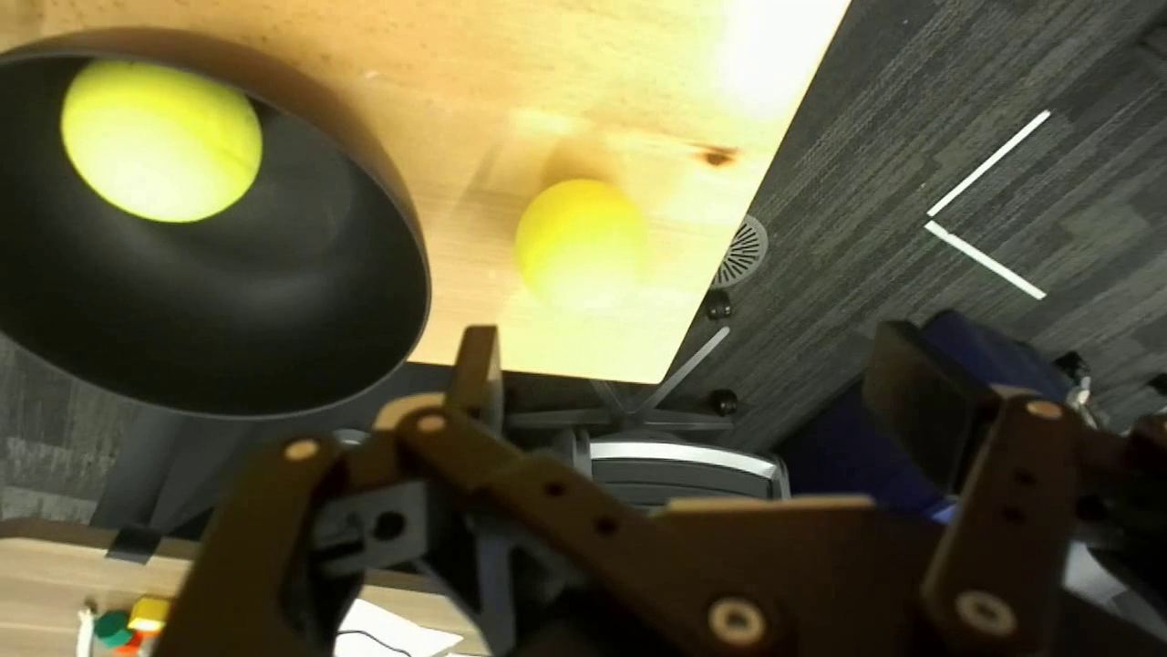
Quick one: depth of the smooth yellow ball near [581, 244]? A rough figure will do.
=> 291mm
Guess how far the grey bracket is from the lens. A rough figure will do.
=> 100mm
Tell me if the smooth yellow ball near [581, 244] would slide into a 100mm opening without touching the sides.
=> yes
What's the range from the camera to the greener ball near [162, 142]? A rough figure will do.
=> 233mm
I'd like to know the distance between the grey bracket near [363, 518] and the greener ball near [162, 142]. A rough figure will do.
=> 199mm
